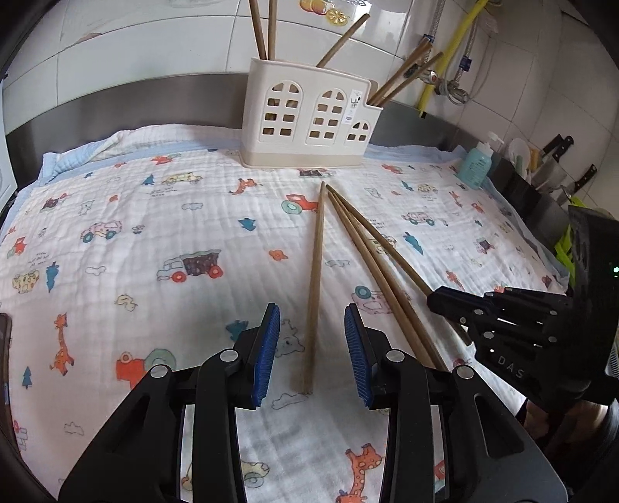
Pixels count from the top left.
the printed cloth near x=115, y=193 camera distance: 20.2 centimeters
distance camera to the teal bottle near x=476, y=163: 45.5 centimeters
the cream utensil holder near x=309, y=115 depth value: 26.3 centimeters
